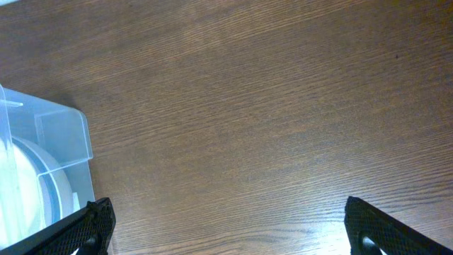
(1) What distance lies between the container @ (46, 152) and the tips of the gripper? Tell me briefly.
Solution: approx 307 millimeters
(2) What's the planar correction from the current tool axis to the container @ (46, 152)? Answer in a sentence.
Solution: You'd move 233 millimeters to the left and 82 millimeters down.
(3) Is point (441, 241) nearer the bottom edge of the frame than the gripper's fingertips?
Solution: Yes.
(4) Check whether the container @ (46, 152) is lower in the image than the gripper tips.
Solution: No.
